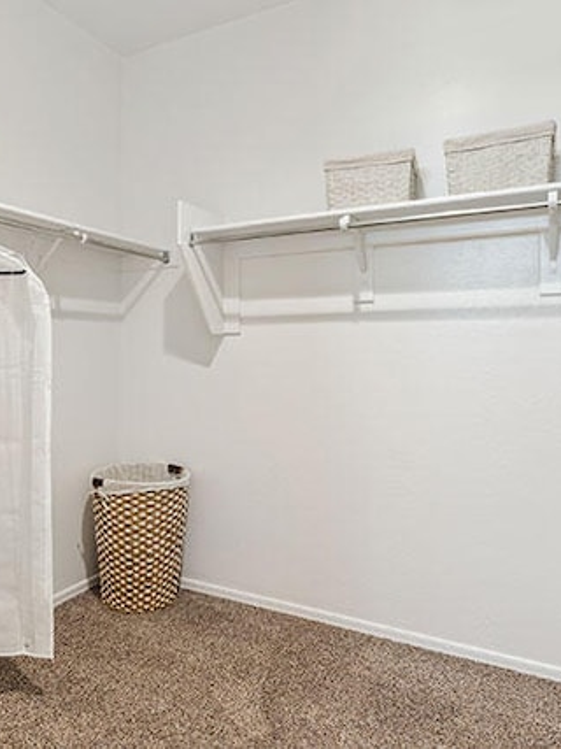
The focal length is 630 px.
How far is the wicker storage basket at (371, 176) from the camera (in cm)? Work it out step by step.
Endpoints: (324, 186), (417, 174)
True size ≈ 30.6 cm
Apparent size = √((417 - 324)² + (186 - 174)²) = 94 px
Depth = focal length × true size / apparent size = 630 × 30.6 / 94 = 205.1 cm
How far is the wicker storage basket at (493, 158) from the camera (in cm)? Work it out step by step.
Endpoints: (444, 166), (555, 151)
True size ≈ 32.9 cm
Apparent size = √((555 - 444)² + (166 - 151)²) = 112 px
Depth = focal length × true size / apparent size = 630 × 32.9 / 112 = 185.1 cm
